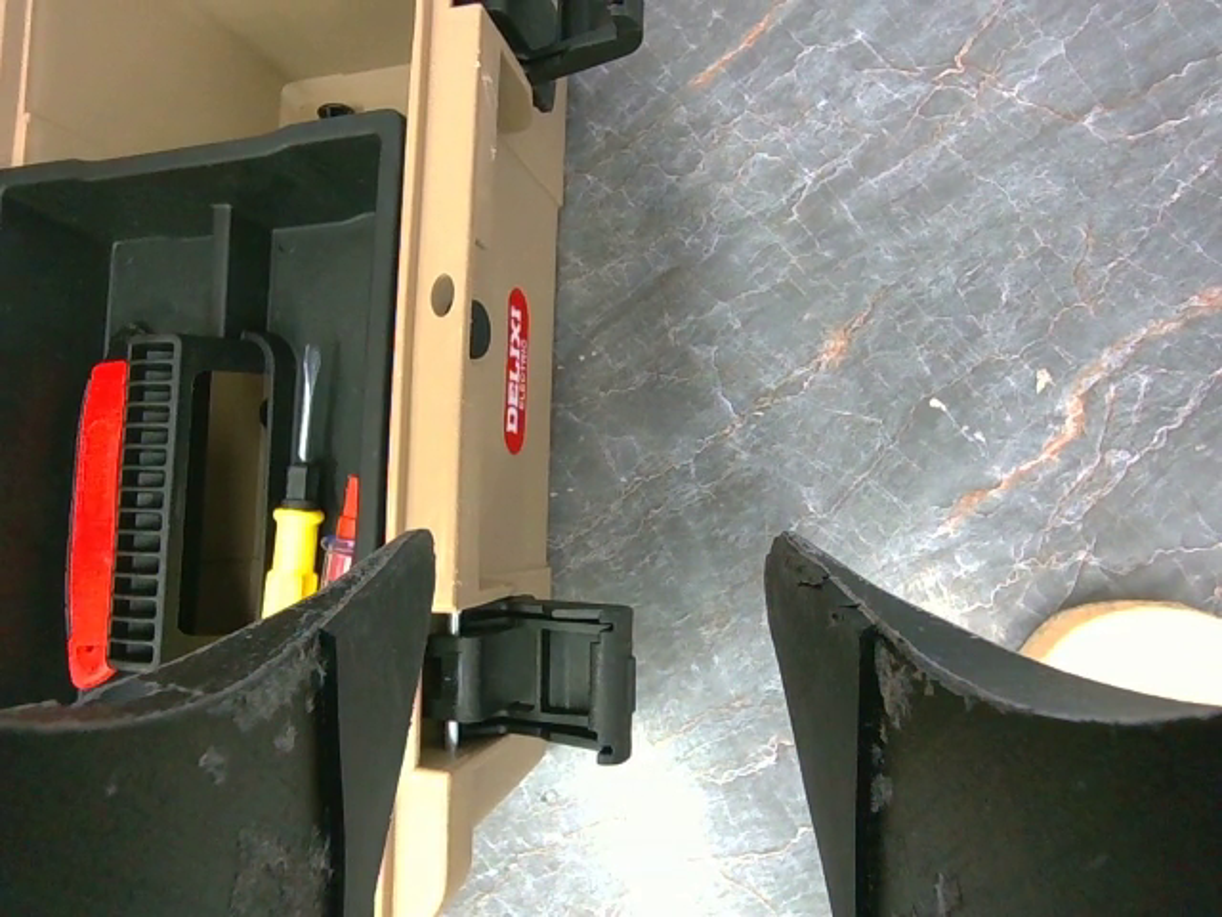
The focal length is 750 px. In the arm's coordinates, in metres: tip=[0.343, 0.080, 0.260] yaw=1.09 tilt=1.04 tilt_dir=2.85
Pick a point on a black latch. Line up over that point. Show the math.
Black latch: pixel (545, 669)
Going straight down, the gripper lands at: (748, 552)
Error right in the image ≈ -0.061 m
Error up in the image ≈ -0.043 m
Image right, in the arm's axes = (cos(yaw), sin(yaw)) = (cos(1.09), sin(1.09)) = (0.462, 0.887)
Image up, in the arm's axes = (-sin(yaw), cos(yaw)) = (-0.887, 0.462)
Move = error right * image right + error up * image up = -0.061 * (0.462, 0.887) + (-0.043) * (-0.887, 0.462) = (0.010, -0.074) m
Goal = tip + move = (0.343, 0.080) + (0.010, -0.074) = (0.353, 0.006) m
Length of the move = sqrt(0.010^2 + (-0.074)^2) = 0.075 m
Lined up already (within 0.02 m)? 0.075 >= 0.02, so no
